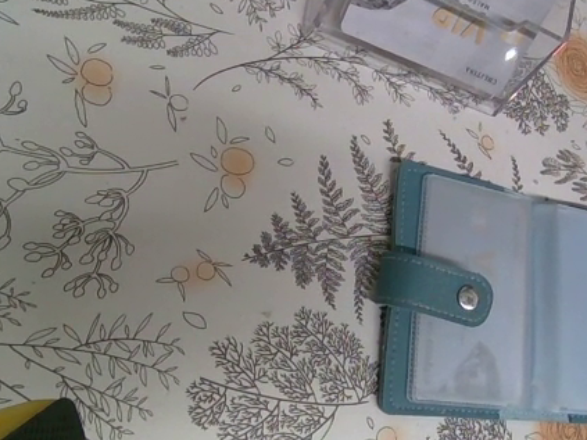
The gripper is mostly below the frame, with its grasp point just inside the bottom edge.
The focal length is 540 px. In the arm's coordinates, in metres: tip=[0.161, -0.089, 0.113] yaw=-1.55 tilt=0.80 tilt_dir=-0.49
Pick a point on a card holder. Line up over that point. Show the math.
Card holder: pixel (537, 307)
Going straight down, the gripper lands at: (206, 387)
Offset right in the image ≈ 0.145 m
Offset up in the image ≈ 0.029 m
Image right, in the arm's axes = (cos(yaw), sin(yaw)) = (cos(-1.55), sin(-1.55)) = (0.021, -1.000)
Image up, in the arm's axes = (-sin(yaw), cos(yaw)) = (1.000, 0.021)
Move = offset right * image right + offset up * image up = 0.145 * (0.021, -1.000) + 0.029 * (1.000, 0.021) = (0.032, -0.144) m
Target = tip + move = (0.161, -0.089) + (0.032, -0.144) = (0.193, -0.233) m
Distance to move = sqrt(0.032^2 + (-0.144)^2) = 0.148 m
Lined up to begin with (within 0.02 m)? 0.148 >= 0.02, so no
